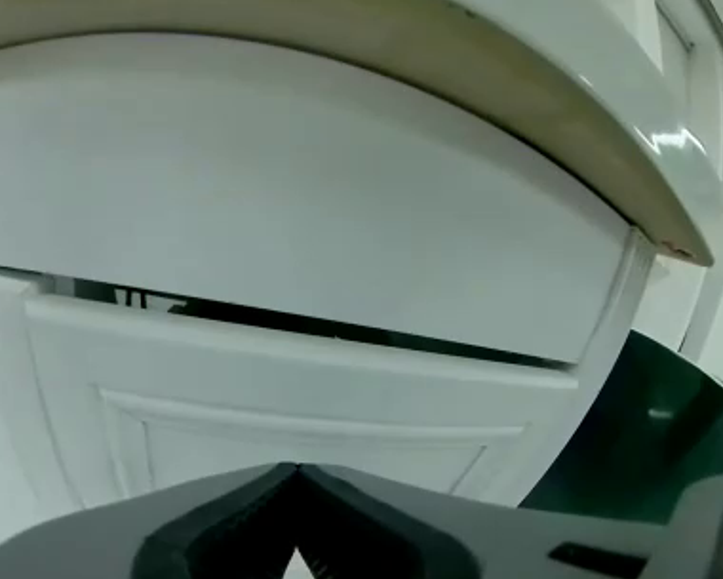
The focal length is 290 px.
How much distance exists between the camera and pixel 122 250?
8.7cm

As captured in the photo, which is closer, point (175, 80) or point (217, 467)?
point (175, 80)

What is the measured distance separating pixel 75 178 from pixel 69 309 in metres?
0.061

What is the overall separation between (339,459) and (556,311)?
154 mm

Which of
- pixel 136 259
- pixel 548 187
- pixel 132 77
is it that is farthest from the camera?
pixel 548 187

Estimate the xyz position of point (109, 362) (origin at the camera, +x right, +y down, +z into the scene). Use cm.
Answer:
(-11.9, 3.3, 10.0)

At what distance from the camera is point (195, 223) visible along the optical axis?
92 millimetres

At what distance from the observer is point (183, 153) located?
84mm

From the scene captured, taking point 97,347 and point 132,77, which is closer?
point 132,77

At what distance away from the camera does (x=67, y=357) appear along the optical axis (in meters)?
0.092

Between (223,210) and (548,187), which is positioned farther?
(548,187)

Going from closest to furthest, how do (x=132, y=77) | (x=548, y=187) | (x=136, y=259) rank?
(x=132, y=77), (x=136, y=259), (x=548, y=187)

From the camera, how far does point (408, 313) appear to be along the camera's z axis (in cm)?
13.3

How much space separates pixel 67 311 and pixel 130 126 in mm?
88

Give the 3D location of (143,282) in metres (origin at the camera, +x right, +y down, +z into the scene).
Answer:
(-0.086, -0.005, 0.094)

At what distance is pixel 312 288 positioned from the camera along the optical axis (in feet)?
0.380

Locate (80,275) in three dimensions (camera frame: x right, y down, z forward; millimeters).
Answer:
(-113, -10, 84)

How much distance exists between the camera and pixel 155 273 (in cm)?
9.4

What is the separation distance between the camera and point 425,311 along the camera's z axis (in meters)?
0.135

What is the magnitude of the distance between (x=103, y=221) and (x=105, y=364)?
0.232 ft

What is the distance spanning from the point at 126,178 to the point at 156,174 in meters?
0.012

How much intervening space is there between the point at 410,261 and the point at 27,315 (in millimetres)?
178

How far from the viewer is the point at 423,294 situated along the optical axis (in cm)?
13.1
